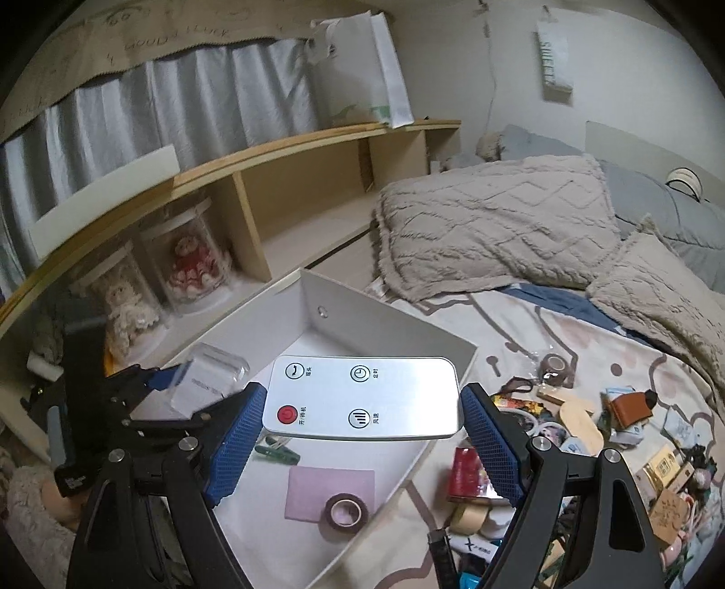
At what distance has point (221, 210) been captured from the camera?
1.719 ft

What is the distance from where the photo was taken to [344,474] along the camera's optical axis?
0.272 m

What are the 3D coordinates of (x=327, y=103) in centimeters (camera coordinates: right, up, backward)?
(-12.1, 68.4, -72.3)

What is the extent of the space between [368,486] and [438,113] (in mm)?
1370

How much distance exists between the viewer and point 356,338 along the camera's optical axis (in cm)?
39.4

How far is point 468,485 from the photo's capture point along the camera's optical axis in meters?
0.213

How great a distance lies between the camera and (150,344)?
0.453 metres

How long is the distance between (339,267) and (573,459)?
0.618 m

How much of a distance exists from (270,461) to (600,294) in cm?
64.2

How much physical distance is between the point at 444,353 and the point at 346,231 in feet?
1.758

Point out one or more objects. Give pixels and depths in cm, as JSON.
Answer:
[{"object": "white remote", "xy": [363, 399], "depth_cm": 10.7}]

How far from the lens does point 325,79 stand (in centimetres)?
64.5

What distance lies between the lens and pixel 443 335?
0.944 feet

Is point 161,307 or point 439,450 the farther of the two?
point 161,307

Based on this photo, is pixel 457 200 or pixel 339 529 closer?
pixel 339 529

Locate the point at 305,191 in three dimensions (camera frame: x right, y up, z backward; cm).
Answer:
(-19.6, 39.7, -84.9)

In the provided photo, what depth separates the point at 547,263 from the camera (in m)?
0.508

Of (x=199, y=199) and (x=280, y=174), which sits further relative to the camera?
(x=280, y=174)
